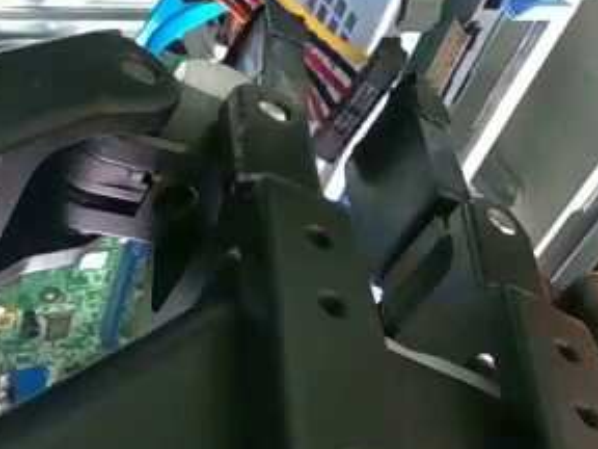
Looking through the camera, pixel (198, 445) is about 7.0 cm away.
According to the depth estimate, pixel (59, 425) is 6.6 cm from the camera.
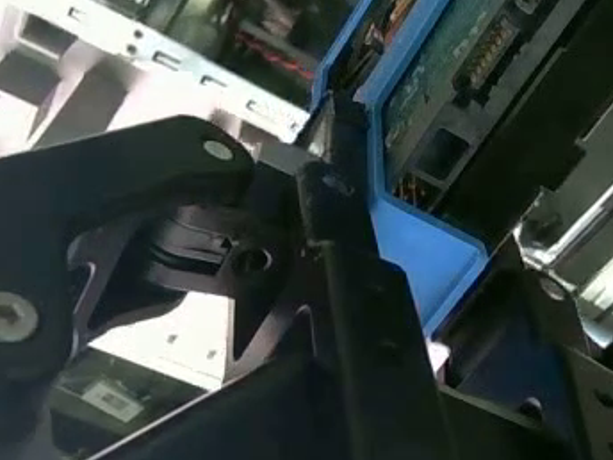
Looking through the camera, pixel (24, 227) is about 7.9 cm away.
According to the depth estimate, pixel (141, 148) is 10.0 cm from the camera.
